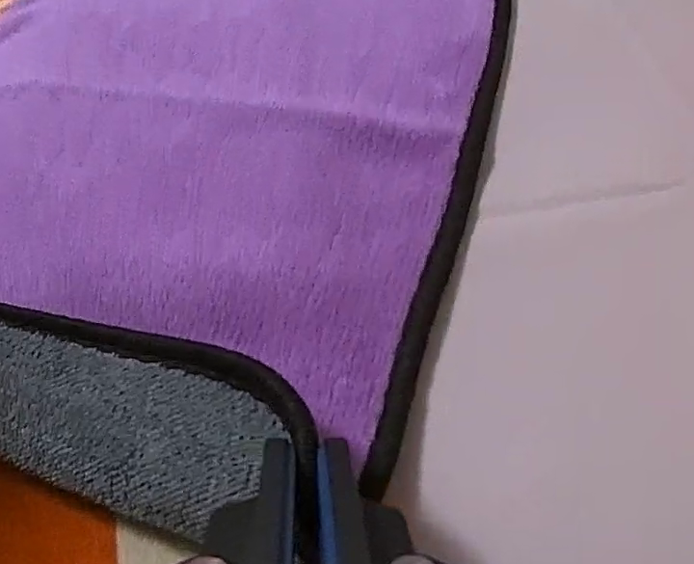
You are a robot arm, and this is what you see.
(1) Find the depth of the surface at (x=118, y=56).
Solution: 25.0 cm
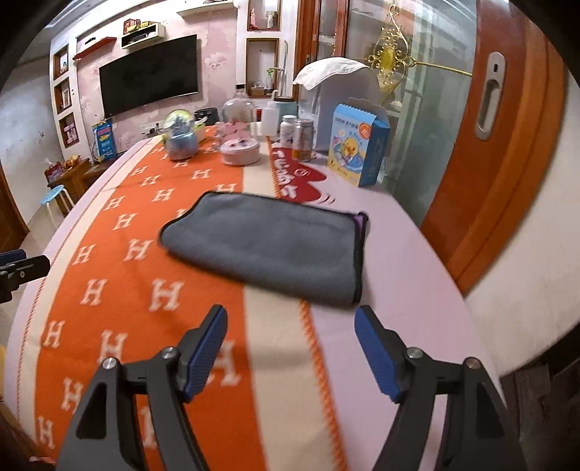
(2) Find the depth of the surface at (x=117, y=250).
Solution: 31.0 cm
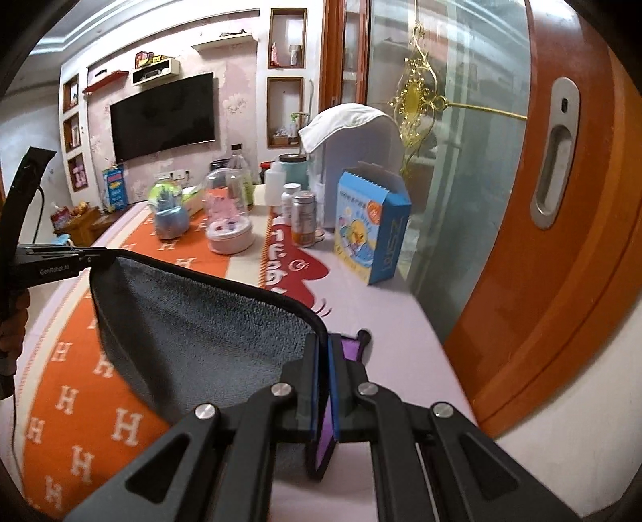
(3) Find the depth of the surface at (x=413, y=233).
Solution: 64.4 cm
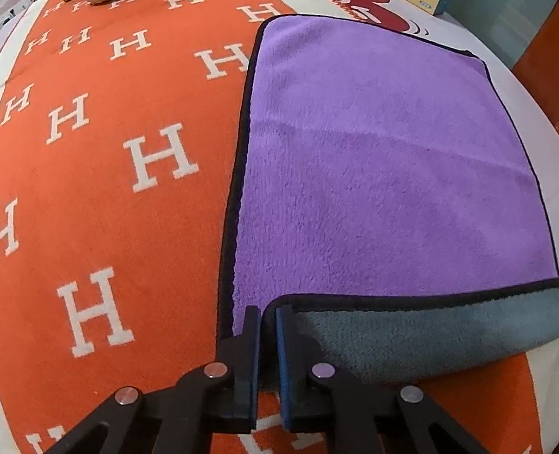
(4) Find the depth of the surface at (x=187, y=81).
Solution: 20.4 cm
